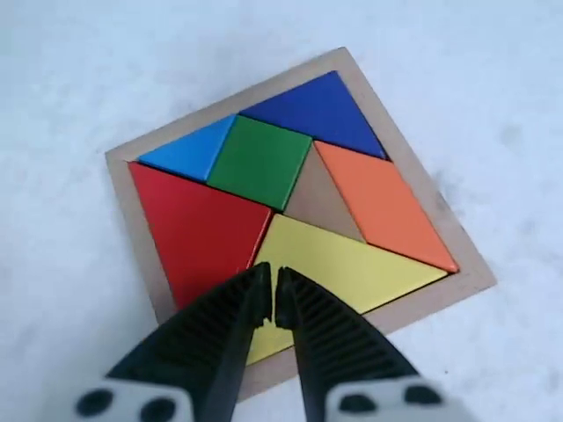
From the camera, how far is the spot at pixel [205, 397]?
(a) 7.7 centimeters
(b) 13.2 centimeters
(c) 22.6 centimeters
-> a
Is the spot at pixel [350, 287] farther from the camera than the spot at pixel [244, 20], or is it the other way around?
(a) the spot at pixel [244, 20]
(b) the spot at pixel [350, 287]
-> a
Next, the distance between the spot at pixel [244, 20] and the spot at pixel [421, 331].
(a) 25.1 centimeters
(b) 16.6 centimeters
(c) 57.7 centimeters
(d) 38.1 centimeters
-> b
Based on this photo, what's the distance between the spot at pixel [350, 287] and the spot at pixel [105, 236]?
(a) 6.5 centimeters
(b) 11.1 centimeters
(c) 32.5 centimeters
(d) 19.0 centimeters
-> b
What is the true 3D distance from the spot at pixel [205, 397] to the spot at pixel [84, 397]?
-> 2.2 centimeters
farther from camera: the spot at pixel [452, 356] than the spot at pixel [84, 397]?
(a) Yes
(b) No
-> a
How much distance separates the camera from the spot at pixel [421, 331]?
(a) 10.9 centimeters
(b) 5.3 centimeters
(c) 15.5 centimeters
(d) 7.6 centimeters
-> c
